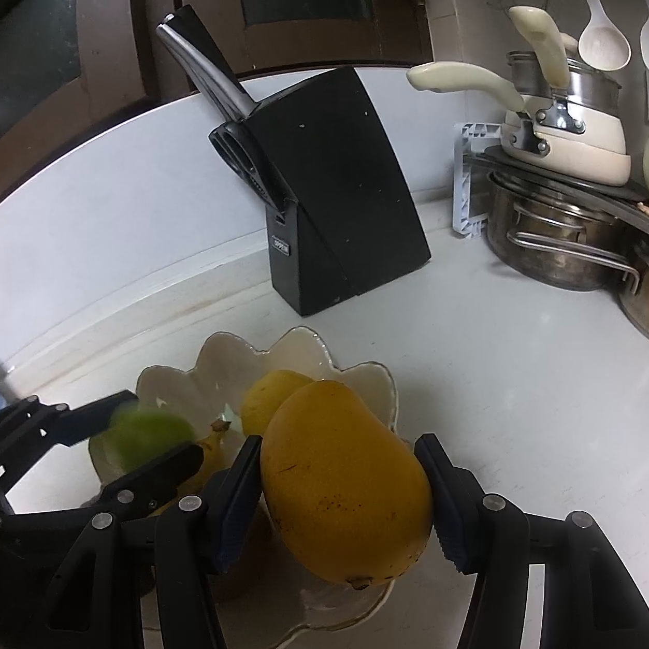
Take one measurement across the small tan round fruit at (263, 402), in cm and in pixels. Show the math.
True size ~ 4.2 cm
Edge pixels: (242, 426), (293, 371)
Apparent size = sqrt((293 - 242)**2 + (426 - 371)**2) = 75 px
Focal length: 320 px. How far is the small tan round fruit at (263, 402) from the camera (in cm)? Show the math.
Distance = focal length * true size / apparent size = 320 * 4.2 / 75 = 17.9 cm
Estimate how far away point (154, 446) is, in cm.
13.0
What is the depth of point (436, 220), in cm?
42.6
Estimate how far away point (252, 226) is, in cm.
34.5
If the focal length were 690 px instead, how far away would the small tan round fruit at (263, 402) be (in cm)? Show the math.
Distance = focal length * true size / apparent size = 690 * 4.2 / 75 = 38.6 cm
